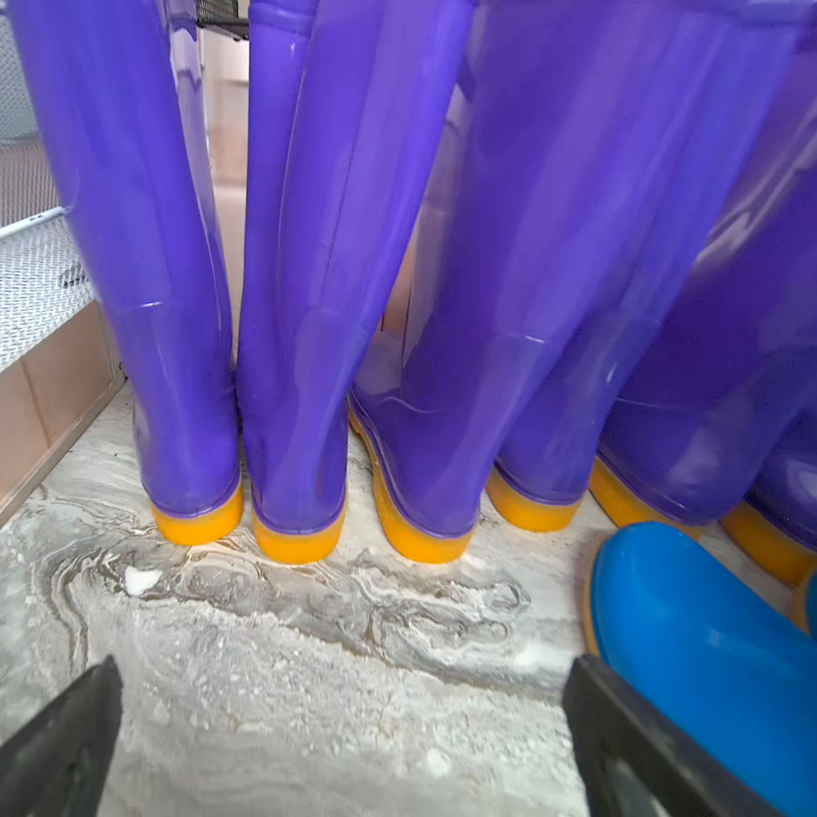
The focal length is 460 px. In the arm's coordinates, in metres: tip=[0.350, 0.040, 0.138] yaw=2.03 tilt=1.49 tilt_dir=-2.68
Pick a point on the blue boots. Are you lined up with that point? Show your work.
Blue boots: at (762, 678)
Going straight down, the gripper lands: below the picture
Error right in the picture: about 0.185 m
Error up in the picture: about 0.058 m
Picture right, in the arm's axes = (cos(yaw), sin(yaw)) = (cos(2.03), sin(2.03)) = (-0.443, 0.896)
Picture up, in the arm's axes = (-sin(yaw), cos(yaw)) = (-0.896, -0.443)
Move = error right * picture right + error up * picture up = 0.185 * (-0.443, 0.896) + 0.058 * (-0.896, -0.443) = (-0.134, 0.140) m
Goal = tip + move = (0.350, 0.040) + (-0.134, 0.140) = (0.216, 0.180) m
Length of the move = sqrt((-0.134)^2 + 0.140^2) = 0.194 m
Lined up (within 0.02 m)? 0.194 >= 0.02, so no
